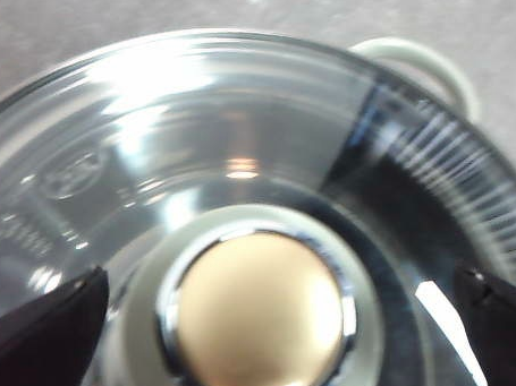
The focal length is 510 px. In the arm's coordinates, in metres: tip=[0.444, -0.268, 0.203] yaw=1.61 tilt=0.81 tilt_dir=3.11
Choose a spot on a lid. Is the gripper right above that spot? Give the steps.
Lid: pixel (251, 166)
Where the gripper would land: (281, 281)
Error right in the image ≈ -0.008 m
Error up in the image ≈ 0.084 m
Image right, in the arm's axes = (cos(yaw), sin(yaw)) = (cos(1.61), sin(1.61)) = (-0.039, 0.999)
Image up, in the arm's axes = (-sin(yaw), cos(yaw)) = (-0.999, -0.039)
Move = error right · image right + error up · image up = -0.008 · (-0.039, 0.999) + 0.084 · (-0.999, -0.039) = (-0.084, -0.011) m
New position = tip + move = (0.444, -0.268) + (-0.084, -0.011) = (0.360, -0.279) m
Distance to move = √((-0.084)² + (-0.011)²) = 0.085 m
Lined up (within 0.02 m)? 0.085 ≥ 0.02, so no
